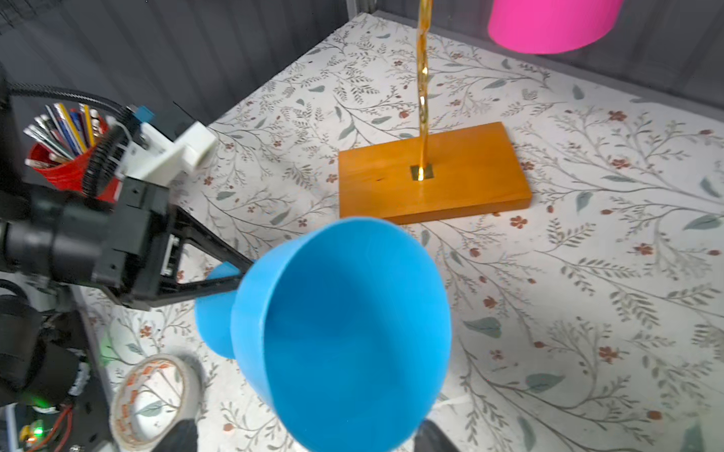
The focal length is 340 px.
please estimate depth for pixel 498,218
42.0 centimetres.

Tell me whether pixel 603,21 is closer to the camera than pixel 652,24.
Yes.

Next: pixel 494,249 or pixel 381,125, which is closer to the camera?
Pixel 494,249.

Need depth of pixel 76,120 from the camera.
40.8 centimetres.

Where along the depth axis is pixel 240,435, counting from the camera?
31.3 centimetres.

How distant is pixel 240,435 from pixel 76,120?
42.9 centimetres.

